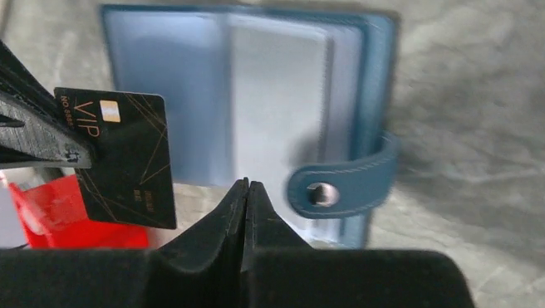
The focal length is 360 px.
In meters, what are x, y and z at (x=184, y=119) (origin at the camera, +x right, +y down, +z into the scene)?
(-0.047, -0.019, 0.193)

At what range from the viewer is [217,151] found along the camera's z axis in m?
0.20

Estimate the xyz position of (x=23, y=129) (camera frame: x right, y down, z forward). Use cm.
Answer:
(-12.0, -1.2, 16.8)

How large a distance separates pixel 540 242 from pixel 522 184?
2.0 centimetres

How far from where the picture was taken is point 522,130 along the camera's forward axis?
110mm

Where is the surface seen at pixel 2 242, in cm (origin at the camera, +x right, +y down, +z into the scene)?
(-58.1, 19.1, 75.5)

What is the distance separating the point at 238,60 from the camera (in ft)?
0.54

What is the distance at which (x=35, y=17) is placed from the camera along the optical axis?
14.72 inches

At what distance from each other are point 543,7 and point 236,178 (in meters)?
0.14

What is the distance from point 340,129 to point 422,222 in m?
0.05

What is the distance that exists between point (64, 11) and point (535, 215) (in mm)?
369

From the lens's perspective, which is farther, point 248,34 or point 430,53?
point 248,34

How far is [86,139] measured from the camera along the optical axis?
6.96 inches

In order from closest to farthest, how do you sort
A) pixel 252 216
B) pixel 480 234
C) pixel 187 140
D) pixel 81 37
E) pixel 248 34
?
pixel 252 216
pixel 480 234
pixel 248 34
pixel 187 140
pixel 81 37

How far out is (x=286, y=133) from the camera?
0.516 ft

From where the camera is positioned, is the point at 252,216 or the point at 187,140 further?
the point at 187,140

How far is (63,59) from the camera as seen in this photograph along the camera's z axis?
0.35 meters

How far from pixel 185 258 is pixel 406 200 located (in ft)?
0.33

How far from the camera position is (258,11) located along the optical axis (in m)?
0.16

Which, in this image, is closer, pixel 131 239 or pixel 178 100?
pixel 178 100

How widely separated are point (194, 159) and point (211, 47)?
0.06m

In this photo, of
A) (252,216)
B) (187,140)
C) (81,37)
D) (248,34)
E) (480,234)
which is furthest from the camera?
(81,37)

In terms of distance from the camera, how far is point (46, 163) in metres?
0.18
